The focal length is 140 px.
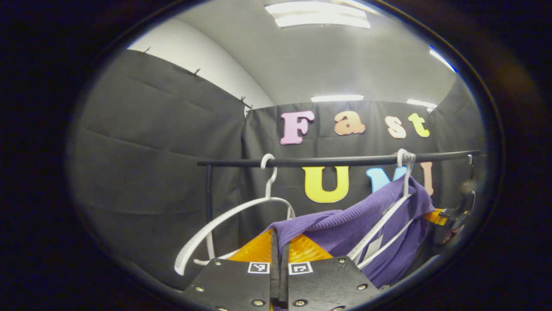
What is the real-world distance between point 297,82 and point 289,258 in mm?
2760

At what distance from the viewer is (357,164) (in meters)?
0.208

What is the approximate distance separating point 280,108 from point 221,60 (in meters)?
1.122

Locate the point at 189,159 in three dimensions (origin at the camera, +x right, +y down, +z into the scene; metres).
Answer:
(-0.522, 0.012, 0.705)

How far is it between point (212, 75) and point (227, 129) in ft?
2.449

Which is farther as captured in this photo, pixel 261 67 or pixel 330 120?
pixel 261 67

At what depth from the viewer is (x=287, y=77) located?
81.35 inches

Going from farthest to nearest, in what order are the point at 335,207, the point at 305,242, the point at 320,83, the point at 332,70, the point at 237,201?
1. the point at 320,83
2. the point at 332,70
3. the point at 237,201
4. the point at 335,207
5. the point at 305,242

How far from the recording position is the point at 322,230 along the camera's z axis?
12.2 centimetres

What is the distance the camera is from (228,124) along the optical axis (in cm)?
107.5

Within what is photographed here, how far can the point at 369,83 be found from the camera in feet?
5.962

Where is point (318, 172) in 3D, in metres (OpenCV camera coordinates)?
(0.285, 0.115, 0.889)

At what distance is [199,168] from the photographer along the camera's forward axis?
0.754 m

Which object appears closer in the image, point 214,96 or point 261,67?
point 214,96

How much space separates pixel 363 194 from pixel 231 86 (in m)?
1.820

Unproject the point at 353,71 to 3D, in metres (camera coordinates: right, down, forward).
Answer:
(1.316, -1.676, 1.629)

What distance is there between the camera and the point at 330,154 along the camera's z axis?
3.039 ft

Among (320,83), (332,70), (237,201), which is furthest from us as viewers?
(320,83)

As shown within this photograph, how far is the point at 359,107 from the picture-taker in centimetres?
96.5

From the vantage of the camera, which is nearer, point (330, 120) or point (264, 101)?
point (330, 120)

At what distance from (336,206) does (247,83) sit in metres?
2.143

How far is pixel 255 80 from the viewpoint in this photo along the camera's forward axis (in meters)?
2.158

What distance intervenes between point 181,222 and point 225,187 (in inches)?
16.51
